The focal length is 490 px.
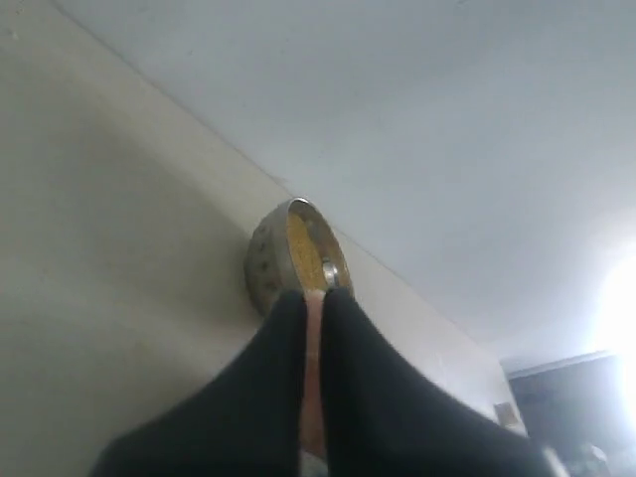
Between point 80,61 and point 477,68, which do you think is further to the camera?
point 477,68

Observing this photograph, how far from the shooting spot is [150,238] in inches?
14.10

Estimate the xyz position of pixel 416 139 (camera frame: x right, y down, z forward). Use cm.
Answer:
(11.6, -8.9, 56.5)

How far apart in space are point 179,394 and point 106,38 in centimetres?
27.6

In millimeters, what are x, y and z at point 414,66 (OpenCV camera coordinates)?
(92, -140, 456)

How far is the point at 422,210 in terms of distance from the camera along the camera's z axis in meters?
0.733

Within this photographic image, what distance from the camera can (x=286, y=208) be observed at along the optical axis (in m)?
0.433

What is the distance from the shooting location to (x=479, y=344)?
1.578 metres

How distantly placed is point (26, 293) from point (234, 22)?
0.249m

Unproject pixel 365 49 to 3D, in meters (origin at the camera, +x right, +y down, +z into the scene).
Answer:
(0.043, -0.146, 0.429)

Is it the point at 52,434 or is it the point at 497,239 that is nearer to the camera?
the point at 52,434

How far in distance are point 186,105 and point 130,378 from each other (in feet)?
0.878

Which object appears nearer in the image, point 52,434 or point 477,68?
point 52,434

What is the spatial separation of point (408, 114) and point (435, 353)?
663 mm

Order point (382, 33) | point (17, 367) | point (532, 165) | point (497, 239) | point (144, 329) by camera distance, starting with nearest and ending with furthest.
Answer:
point (17, 367) → point (144, 329) → point (382, 33) → point (532, 165) → point (497, 239)

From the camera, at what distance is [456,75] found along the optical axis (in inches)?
18.75

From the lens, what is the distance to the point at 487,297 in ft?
3.845

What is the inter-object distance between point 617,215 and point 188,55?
0.783 meters

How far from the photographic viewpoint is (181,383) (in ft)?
1.079

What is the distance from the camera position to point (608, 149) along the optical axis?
25.93 inches

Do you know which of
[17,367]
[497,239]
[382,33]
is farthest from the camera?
[497,239]

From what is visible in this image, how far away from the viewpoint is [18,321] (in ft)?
0.803

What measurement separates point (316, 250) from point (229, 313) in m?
0.134
